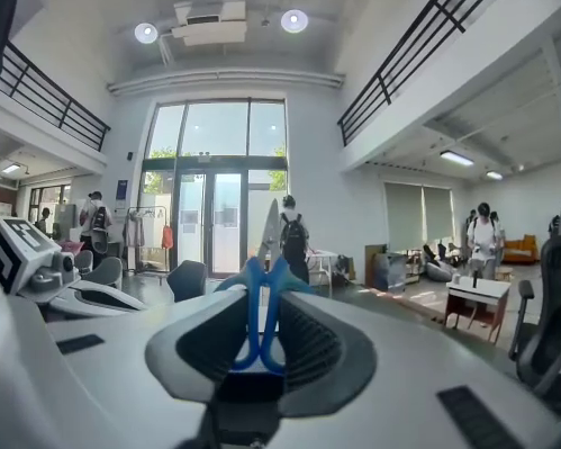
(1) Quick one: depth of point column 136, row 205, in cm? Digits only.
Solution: 317.6
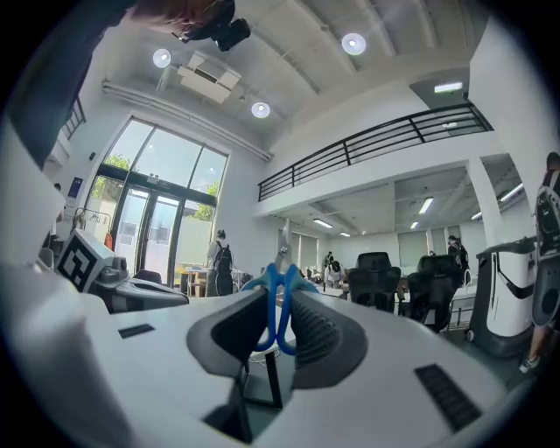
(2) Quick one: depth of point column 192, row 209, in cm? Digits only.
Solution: 347.4
